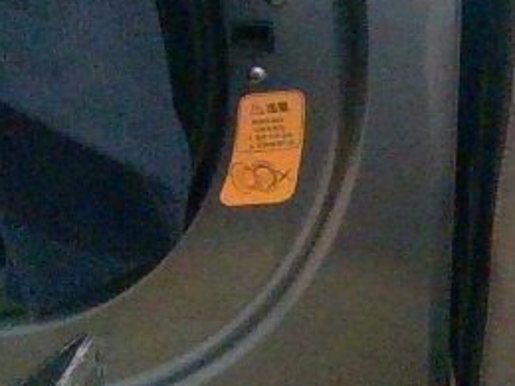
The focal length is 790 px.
The width across the orange sticker at (264, 165) works out to 0.032 m.
Seen from the camera, the orange sticker at (264, 165) lies at a depth of 0.376 m.
